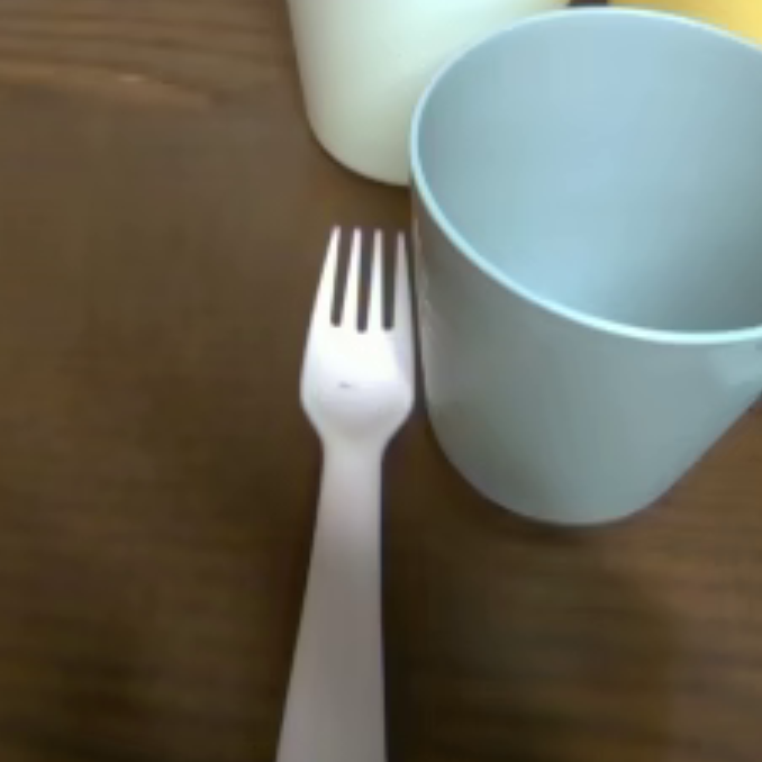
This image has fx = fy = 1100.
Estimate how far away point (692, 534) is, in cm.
22.7
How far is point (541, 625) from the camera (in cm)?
21.5
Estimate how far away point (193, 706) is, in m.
0.206
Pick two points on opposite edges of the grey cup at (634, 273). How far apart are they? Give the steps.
Physical span ~ 7.4 cm
Endpoints: (431, 81), (759, 391)
Span in pixels = sqrt((759 - 431)**2 + (391 - 81)**2) = 451 px
